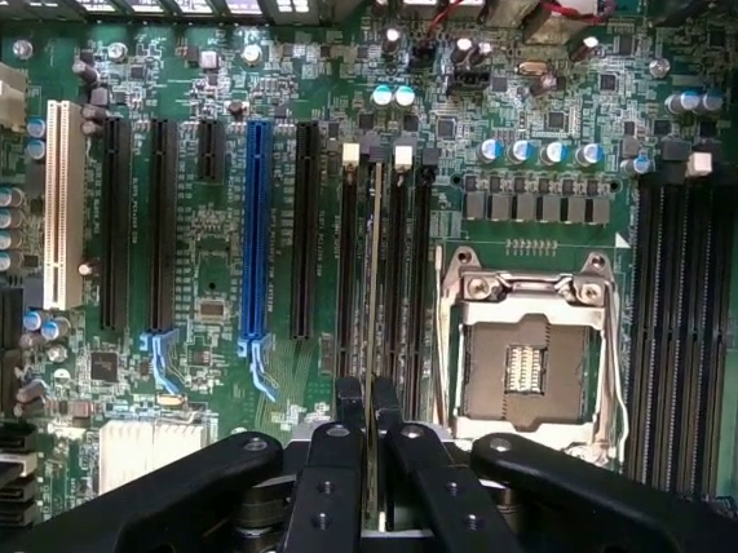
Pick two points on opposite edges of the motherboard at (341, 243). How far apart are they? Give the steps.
True span ≈ 27.8 cm
Edges: (0, 272), (642, 218)
Span in pixels = √((642 − 0)² + (272 − 218)²) = 644 px
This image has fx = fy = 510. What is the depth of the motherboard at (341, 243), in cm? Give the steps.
Depth = focal length × true span ÷ span in pixels = 510 × 27.8 ÷ 644 = 22.0 cm
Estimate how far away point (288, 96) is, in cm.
21.6
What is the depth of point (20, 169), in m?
0.220
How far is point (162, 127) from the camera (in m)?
0.209
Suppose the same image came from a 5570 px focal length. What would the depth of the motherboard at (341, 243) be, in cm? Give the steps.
Depth = focal length × true span ÷ span in pixels = 5570 × 27.8 ÷ 644 = 240.4 cm
